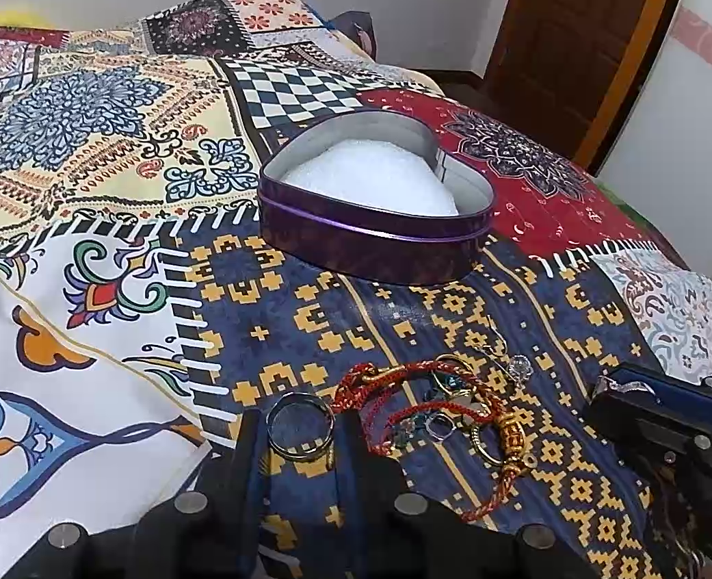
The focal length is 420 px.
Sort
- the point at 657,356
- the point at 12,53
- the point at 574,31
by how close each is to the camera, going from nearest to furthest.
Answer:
the point at 657,356, the point at 12,53, the point at 574,31

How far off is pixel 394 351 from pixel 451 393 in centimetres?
2.6

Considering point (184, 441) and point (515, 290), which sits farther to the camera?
point (515, 290)

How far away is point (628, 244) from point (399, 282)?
6.55 inches

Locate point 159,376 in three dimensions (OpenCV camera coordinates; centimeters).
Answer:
(-6.4, 2.8, 12.4)

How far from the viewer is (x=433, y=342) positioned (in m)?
0.158

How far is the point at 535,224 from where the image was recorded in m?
0.219

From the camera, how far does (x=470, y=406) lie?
13.8cm

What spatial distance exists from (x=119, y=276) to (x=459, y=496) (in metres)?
0.152

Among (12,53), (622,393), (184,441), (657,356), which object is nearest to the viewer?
(184,441)

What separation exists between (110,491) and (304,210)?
0.120 metres

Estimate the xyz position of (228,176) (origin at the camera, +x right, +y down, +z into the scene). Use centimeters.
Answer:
(-6.6, -6.1, 21.2)

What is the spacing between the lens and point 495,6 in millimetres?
1669

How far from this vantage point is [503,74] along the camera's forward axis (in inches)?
72.25

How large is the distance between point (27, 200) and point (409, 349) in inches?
7.71

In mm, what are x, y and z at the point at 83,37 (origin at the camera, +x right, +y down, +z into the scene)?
(-415, -420, 480)

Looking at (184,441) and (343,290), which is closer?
(184,441)

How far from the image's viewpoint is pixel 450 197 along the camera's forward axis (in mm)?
190

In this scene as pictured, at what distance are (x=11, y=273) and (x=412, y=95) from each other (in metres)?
0.301

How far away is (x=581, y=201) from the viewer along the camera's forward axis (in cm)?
25.1

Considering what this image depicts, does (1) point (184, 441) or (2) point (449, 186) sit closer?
(1) point (184, 441)

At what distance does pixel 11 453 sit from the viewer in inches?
3.05

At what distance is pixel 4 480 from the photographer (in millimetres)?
70
